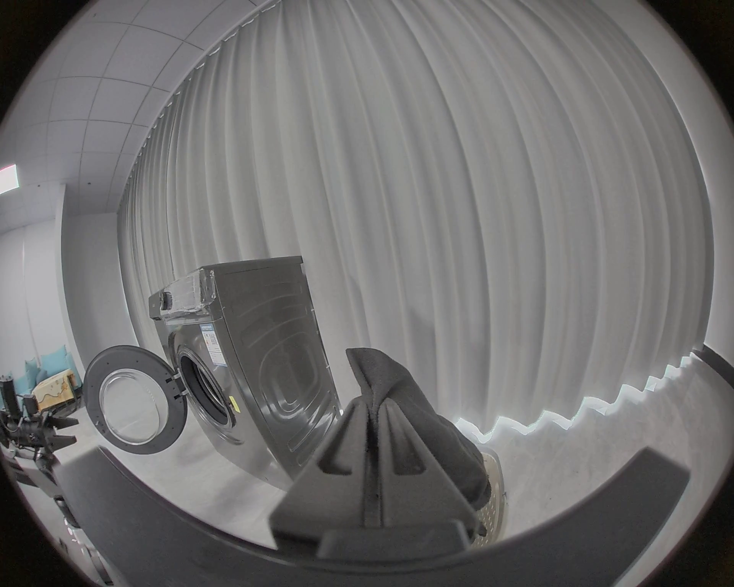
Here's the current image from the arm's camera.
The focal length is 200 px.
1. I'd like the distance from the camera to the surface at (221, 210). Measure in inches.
That's 35.4 in.
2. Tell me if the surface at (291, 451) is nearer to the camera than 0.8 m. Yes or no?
Yes
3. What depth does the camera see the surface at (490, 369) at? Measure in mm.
It's about 563 mm away.
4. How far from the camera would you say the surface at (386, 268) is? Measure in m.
Roughly 0.685 m.
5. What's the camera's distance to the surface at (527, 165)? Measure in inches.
16.4 in or so.
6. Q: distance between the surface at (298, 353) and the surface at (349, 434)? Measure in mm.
It comes to 637 mm.
